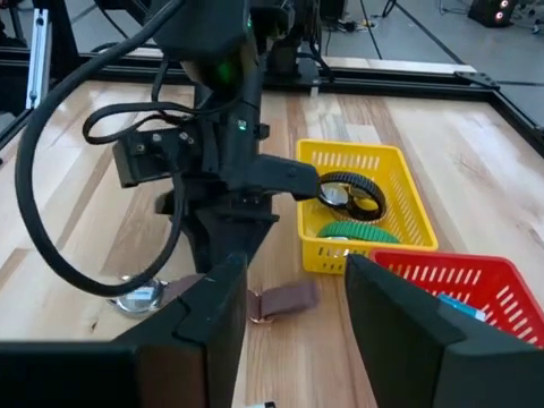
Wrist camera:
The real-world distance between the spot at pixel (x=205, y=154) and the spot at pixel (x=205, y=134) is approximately 1.5 cm.
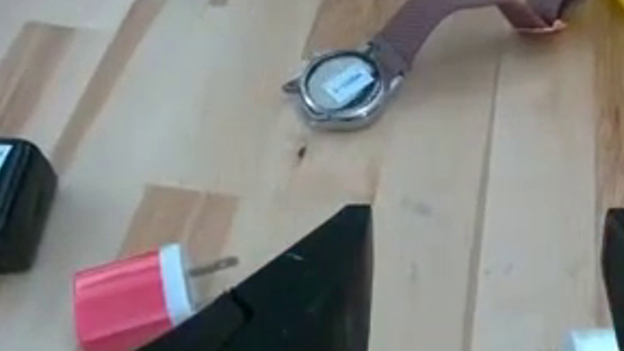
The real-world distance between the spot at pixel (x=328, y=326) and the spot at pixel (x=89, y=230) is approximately 22.1 cm.
